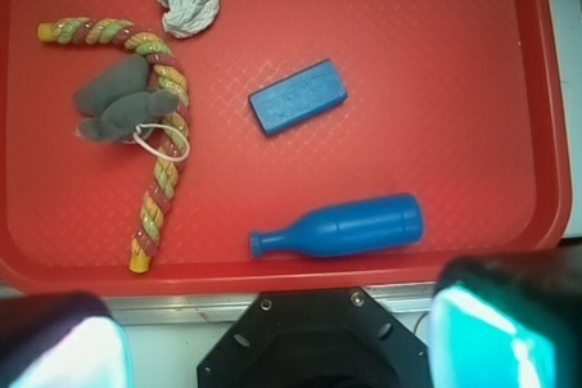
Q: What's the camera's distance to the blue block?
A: About 28.1 cm
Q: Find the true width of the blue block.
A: About 3.0 cm
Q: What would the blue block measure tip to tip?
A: About 6.0 cm
